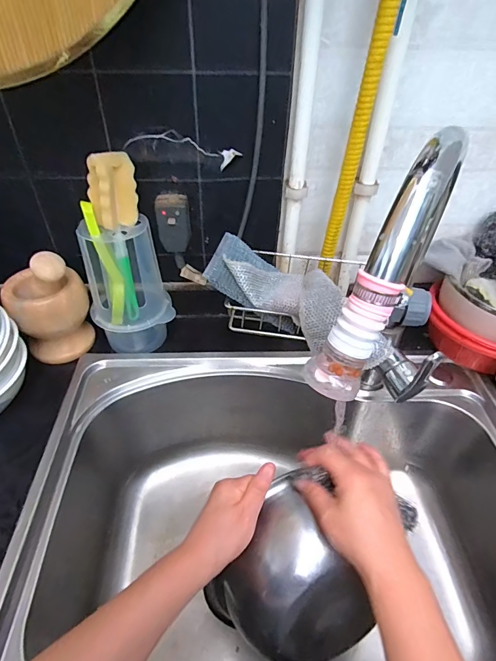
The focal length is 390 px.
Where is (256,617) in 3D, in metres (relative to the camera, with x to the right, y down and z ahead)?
(0.008, 0.285, 0.369)

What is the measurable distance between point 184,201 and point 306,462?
0.350 m

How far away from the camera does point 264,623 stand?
0.359 meters

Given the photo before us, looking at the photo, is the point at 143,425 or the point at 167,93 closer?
the point at 167,93

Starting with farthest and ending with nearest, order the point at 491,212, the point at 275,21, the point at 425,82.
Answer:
the point at 491,212 > the point at 425,82 > the point at 275,21

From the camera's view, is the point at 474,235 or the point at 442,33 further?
the point at 474,235

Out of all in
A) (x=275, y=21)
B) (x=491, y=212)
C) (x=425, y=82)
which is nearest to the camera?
(x=275, y=21)

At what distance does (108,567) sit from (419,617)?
0.397m

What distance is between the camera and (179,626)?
1.522ft

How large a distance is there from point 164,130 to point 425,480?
2.001 ft

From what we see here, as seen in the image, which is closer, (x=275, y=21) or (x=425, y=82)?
(x=275, y=21)

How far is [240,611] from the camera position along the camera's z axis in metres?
0.384

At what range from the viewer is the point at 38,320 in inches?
19.18

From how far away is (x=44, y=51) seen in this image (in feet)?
1.106

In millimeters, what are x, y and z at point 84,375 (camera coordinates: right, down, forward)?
(-226, 64, 529)

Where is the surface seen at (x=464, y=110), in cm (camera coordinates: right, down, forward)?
(25.6, -25.9, 48.2)

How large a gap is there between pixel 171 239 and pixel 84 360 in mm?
213

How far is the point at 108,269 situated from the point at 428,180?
1.274 feet

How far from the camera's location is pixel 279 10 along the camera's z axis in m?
0.413

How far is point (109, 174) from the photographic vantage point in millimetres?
447

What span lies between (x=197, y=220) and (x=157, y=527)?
1.567ft

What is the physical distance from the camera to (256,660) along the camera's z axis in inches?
17.68

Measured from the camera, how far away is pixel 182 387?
0.571 meters
